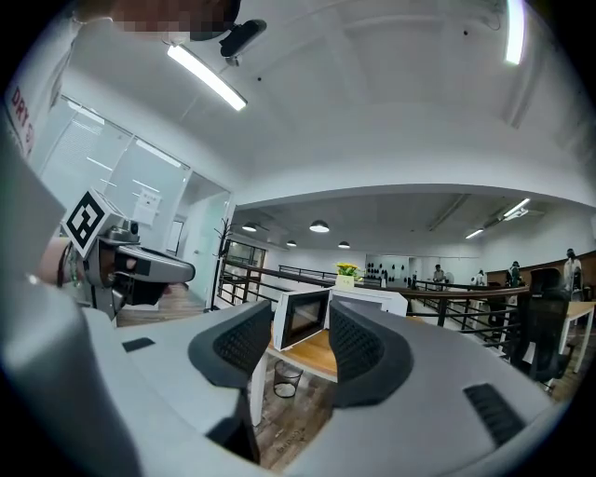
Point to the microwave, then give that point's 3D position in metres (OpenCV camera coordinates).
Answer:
(301,319), at (0.008, 0.370, 0.576)

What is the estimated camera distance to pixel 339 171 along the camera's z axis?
1.778m

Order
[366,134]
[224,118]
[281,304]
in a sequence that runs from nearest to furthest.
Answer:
[281,304], [366,134], [224,118]

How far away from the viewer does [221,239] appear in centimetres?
234.9

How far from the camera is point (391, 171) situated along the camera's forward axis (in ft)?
4.638

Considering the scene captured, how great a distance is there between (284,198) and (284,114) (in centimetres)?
153.3

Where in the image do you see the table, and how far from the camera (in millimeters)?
(312, 354), 486 millimeters

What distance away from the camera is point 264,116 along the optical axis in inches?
80.51

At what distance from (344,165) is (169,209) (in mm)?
2654

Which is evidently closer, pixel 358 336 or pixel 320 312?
pixel 358 336

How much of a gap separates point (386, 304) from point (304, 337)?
0.437m

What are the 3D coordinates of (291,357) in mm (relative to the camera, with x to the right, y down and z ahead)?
(-30, 485, 462)

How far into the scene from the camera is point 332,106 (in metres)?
1.763

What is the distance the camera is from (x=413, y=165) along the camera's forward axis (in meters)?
1.288

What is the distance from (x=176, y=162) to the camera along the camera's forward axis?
5.571 ft

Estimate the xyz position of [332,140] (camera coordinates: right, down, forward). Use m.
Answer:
(0.544, -1.563, 2.005)

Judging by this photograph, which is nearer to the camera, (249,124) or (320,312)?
(320,312)

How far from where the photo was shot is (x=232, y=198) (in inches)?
102.96

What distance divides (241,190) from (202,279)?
1982 millimetres
